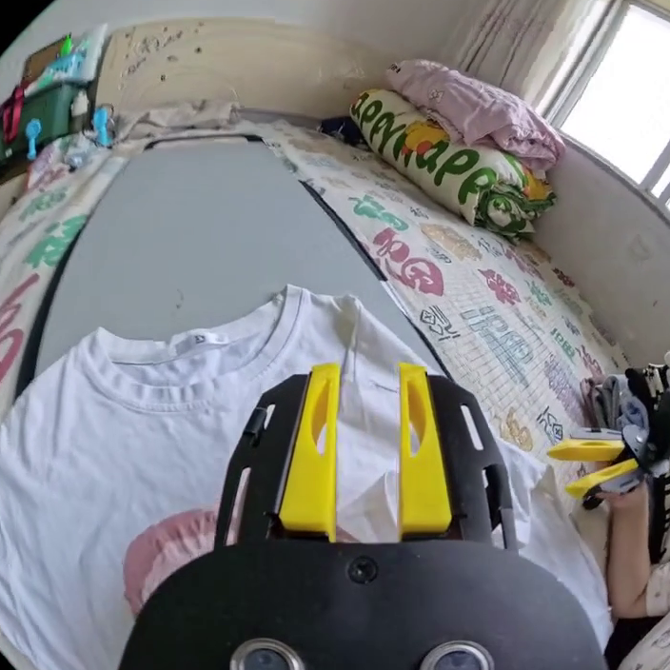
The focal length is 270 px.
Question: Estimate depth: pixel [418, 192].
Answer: Around 54.6in.

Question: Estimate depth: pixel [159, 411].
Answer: Around 12.0in.

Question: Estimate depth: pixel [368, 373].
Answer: Around 16.5in.

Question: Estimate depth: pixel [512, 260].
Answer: Around 46.5in.

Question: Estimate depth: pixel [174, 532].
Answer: Around 8.7in.

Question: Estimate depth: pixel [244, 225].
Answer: Around 24.7in.

